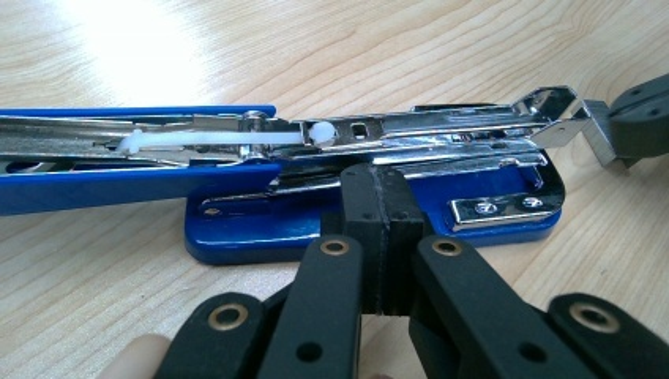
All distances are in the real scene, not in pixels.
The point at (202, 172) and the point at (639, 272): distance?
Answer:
15.4 centimeters.
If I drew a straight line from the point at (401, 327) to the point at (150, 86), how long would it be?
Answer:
14.3 centimeters.
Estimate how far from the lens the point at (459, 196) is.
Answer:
11.8 centimeters.
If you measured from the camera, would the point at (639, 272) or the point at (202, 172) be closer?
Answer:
The point at (202, 172).
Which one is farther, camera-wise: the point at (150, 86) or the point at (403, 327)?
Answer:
The point at (150, 86).
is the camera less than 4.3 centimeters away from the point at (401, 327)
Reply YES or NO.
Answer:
NO.
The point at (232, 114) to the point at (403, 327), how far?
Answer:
8.3 centimeters.
